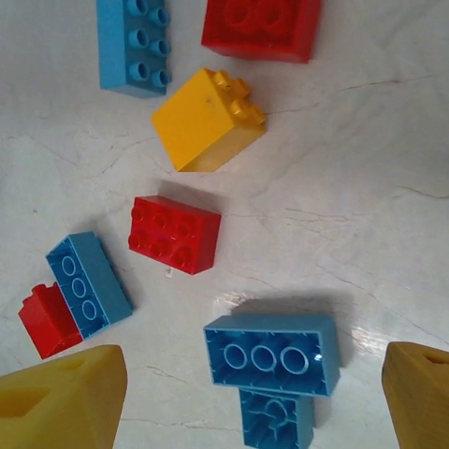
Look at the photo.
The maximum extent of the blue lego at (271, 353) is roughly 6.6 cm.
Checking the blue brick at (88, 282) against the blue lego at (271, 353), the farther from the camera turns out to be the blue brick.
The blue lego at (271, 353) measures 3.6 cm across.
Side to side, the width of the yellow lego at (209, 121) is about 5.0 cm.
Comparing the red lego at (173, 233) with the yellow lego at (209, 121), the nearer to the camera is the yellow lego.
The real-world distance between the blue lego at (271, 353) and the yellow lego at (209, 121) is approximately 11.2 cm.
